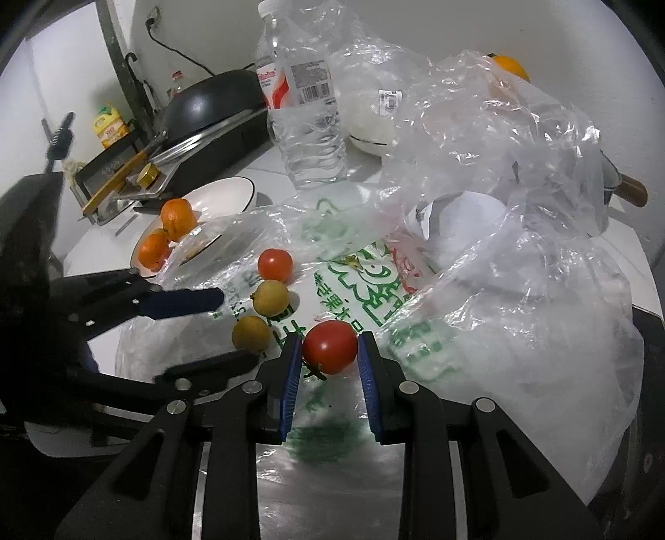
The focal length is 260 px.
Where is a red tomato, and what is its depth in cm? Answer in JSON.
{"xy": [331, 344], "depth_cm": 11.4}
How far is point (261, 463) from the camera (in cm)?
11.0
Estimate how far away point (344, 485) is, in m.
0.10
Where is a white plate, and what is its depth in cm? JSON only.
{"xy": [232, 195], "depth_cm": 29.8}
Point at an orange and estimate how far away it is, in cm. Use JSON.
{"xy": [178, 220], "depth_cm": 24.3}
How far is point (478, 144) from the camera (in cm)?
11.5
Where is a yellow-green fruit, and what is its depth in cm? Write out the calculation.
Pixel: (271, 297)
Edges: (257, 287), (284, 310)
Span in the image = sqrt((284 - 257)**2 + (310 - 287)**2) = 35 px
Actual span ~ 2.4 cm
Depth = focal length * actual span / span in the image = 260 * 2.4 / 35 = 17.8 cm
